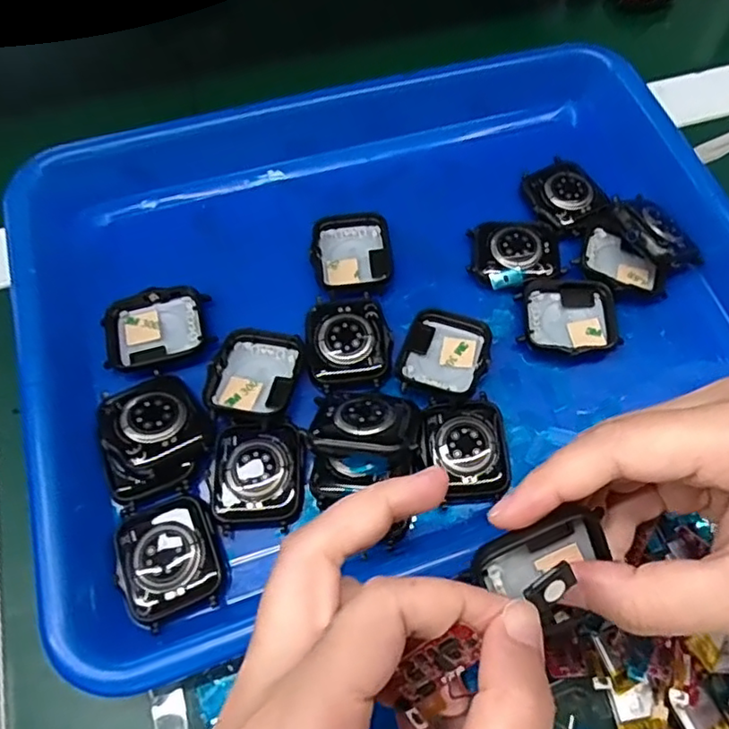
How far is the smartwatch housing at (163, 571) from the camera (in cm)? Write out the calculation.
Opposite edges: (149, 508), (185, 611)
True span ≈ 4.1 cm
Span in pixels = √((185 - 149)² + (611 - 508)²) = 109 px
Focal length ≈ 600 px
Distance = focal length × true span / span in pixels = 600 × 4.1 / 109 = 22.6 cm
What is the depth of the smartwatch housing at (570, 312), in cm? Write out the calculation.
Opposite edges: (524, 317), (616, 317)
True span ≈ 4.4 cm
Span in pixels = 616 - 524 = 92 px
Distance = focal length × true span / span in pixels = 600 × 4.4 / 92 = 28.7 cm
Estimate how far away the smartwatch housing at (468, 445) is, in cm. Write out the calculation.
Opposite edges: (462, 400), (462, 503)
True span ≈ 4.4 cm
Span in pixels = 503 - 400 = 103 px
Distance = focal length × true span / span in pixels = 600 × 4.4 / 103 = 25.6 cm
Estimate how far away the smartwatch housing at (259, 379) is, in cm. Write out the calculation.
Opposite edges: (208, 373), (299, 373)
True span ≈ 4.0 cm
Span in pixels = 299 - 208 = 91 px
Distance = focal length × true span / span in pixels = 600 × 4.0 / 91 = 26.4 cm
